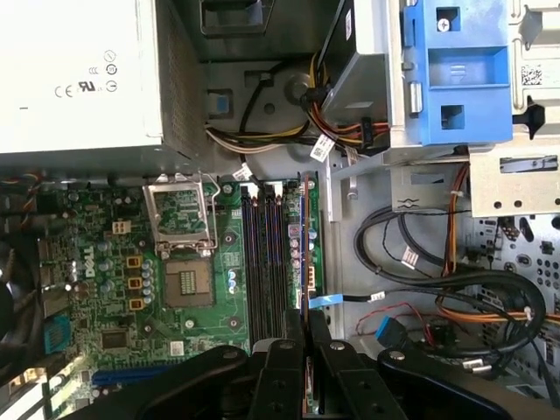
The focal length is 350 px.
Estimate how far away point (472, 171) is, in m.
0.163
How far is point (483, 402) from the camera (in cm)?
8.1
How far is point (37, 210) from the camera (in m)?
0.270
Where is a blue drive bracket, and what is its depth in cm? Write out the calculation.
Position in the image: (456, 52)
Opposite edges: (404, 73), (509, 70)
Span in pixels = √((509 - 404)² + (73 - 70)²) = 105 px
Physical span ≈ 4.6 cm
Depth = focal length × physical span / span in pixels = 350 × 4.6 / 105 = 15.3 cm
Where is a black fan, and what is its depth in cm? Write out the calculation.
Position in the image: (20, 308)
Opposite edges: (21, 237), (21, 371)
Span in pixels = 371 - 237 = 134 px
Physical span ≈ 8.9 cm
Depth = focal length × physical span / span in pixels = 350 × 8.9 / 134 = 23.2 cm
